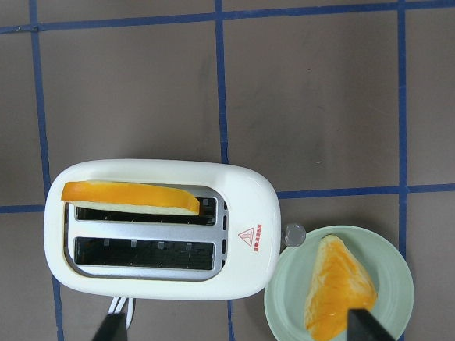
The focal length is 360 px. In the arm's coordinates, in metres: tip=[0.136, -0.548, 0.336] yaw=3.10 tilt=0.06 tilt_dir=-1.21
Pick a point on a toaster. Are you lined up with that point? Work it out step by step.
Toaster: pixel (249, 203)
Spot straight below the gripper: (226, 243)
Offset right in the picture ≈ 0.021 m
Offset up in the picture ≈ 0.037 m
Picture right, in the arm's axes = (cos(yaw), sin(yaw)) = (cos(3.10), sin(3.10)) = (-0.999, 0.042)
Picture up, in the arm's axes = (-sin(yaw), cos(yaw)) = (-0.042, -0.999)
Move = offset right · picture right + offset up · picture up = 0.021 · (-0.999, 0.042) + 0.037 · (-0.042, -0.999) = (-0.023, -0.036) m
Target = tip + move = (0.136, -0.548) + (-0.023, -0.036) = (0.113, -0.584) m
Length of the move = √((-0.023)² + (-0.036)²) = 0.043 m
Lined up (within 0.02 m)? 0.043 ≥ 0.02, so no
